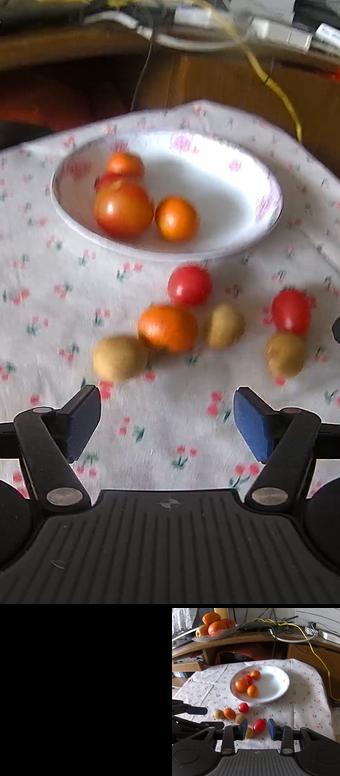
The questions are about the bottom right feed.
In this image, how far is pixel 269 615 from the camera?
54.4 centimetres

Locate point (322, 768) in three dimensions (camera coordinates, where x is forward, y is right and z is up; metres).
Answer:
(0.033, 0.035, -0.040)

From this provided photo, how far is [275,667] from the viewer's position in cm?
34.3

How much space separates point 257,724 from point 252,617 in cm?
69.7

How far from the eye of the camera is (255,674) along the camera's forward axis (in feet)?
1.083

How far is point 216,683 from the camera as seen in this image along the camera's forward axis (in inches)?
14.42

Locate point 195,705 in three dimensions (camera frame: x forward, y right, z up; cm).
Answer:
(29.9, -20.3, -4.2)

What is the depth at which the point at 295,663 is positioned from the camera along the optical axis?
36.2cm

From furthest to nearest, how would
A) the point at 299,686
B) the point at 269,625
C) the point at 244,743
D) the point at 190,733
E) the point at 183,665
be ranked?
the point at 183,665 → the point at 269,625 → the point at 299,686 → the point at 244,743 → the point at 190,733

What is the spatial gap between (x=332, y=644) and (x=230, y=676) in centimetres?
45.0

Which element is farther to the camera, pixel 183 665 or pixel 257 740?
pixel 183 665

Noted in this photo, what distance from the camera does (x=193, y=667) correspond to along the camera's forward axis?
46.0 cm

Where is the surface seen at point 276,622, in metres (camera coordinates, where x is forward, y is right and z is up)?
(0.427, 0.103, 0.361)

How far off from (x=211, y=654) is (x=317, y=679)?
1.659 ft

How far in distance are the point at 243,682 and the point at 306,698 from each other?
18.8cm

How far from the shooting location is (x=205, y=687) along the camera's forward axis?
0.359 metres

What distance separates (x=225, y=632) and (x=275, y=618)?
0.896 ft

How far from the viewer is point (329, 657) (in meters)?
0.319

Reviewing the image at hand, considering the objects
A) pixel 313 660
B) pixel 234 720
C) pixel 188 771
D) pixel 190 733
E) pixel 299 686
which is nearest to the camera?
pixel 188 771

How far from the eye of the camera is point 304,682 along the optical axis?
1.034 ft

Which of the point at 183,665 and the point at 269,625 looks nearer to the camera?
the point at 269,625

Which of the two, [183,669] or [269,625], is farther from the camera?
[183,669]

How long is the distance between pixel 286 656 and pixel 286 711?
0.370 metres
